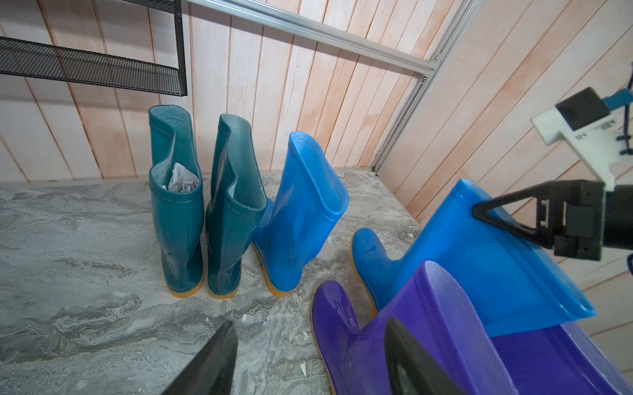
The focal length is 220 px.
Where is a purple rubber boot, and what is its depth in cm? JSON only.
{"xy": [432, 306], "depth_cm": 21.5}
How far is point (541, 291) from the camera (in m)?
0.24
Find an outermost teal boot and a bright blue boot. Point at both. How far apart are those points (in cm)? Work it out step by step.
Outermost teal boot: pixel (176, 209), depth: about 22.5 cm
Bright blue boot: pixel (524, 295), depth: about 25.1 cm
Gap in the image plane: about 39.0 cm
Depth gap = 25.1 - 22.5 = 2.6 cm
Distance = sqrt(gap in the image plane^2 + depth gap^2) = sqrt(39.0^2 + 2.6^2) = 39.1 cm
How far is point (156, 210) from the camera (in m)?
0.23
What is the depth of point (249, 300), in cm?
42.4
